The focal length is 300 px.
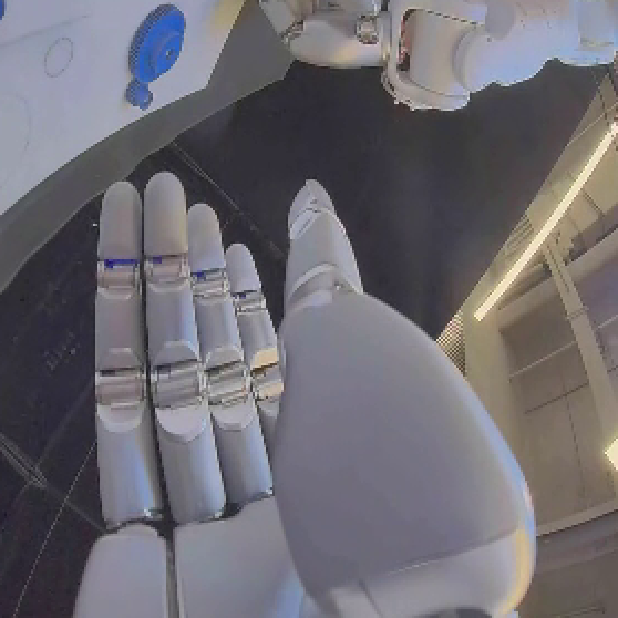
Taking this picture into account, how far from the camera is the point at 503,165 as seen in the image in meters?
0.977

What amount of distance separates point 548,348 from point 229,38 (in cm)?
290.7

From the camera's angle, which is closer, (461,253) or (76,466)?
(76,466)

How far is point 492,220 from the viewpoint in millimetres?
1072

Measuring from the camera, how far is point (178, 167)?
0.966 m

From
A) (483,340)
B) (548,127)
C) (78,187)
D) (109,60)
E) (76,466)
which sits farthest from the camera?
(483,340)

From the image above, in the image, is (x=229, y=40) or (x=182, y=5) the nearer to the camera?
(x=182, y=5)

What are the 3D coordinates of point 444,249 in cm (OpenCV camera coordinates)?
(55.0, -19.7, 113.3)

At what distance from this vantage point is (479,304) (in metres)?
2.153

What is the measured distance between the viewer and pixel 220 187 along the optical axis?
3.461 ft

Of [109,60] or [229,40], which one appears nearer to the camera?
[109,60]

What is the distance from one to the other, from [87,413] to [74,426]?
0.045 metres

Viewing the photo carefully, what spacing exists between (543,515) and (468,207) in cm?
195.6

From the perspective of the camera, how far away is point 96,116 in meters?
0.204

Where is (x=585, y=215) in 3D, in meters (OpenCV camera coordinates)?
(2.973, -0.821, 2.306)

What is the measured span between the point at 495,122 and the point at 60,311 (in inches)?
58.00

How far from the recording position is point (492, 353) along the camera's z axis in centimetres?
215.4

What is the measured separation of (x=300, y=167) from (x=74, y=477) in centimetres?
95.9

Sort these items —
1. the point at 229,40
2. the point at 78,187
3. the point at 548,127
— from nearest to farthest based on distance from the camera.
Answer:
the point at 78,187 < the point at 229,40 < the point at 548,127

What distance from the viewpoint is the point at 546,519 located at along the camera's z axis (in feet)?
5.027

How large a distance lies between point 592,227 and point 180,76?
369.1cm

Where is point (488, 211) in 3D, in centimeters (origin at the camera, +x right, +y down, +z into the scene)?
(72.7, -32.2, 105.8)

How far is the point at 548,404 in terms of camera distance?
6.410 ft
